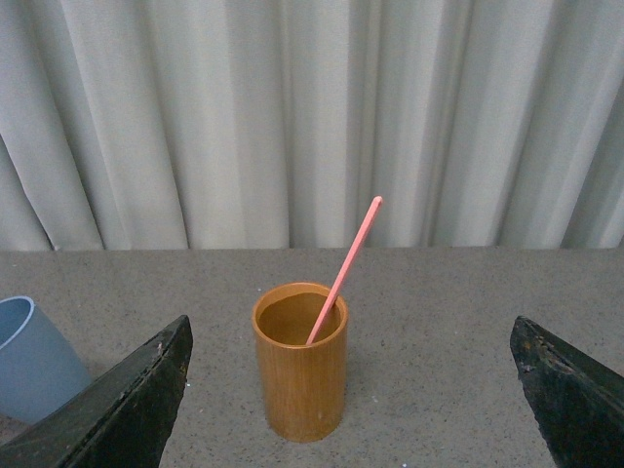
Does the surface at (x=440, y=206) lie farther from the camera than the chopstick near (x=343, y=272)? yes
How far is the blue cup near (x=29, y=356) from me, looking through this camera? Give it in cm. 32.1 centimeters
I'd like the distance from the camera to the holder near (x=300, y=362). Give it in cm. 30.5 centimeters
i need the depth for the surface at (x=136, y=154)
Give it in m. 0.555 meters
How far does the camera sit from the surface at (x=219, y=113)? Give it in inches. 21.2 inches
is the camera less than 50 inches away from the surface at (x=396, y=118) yes
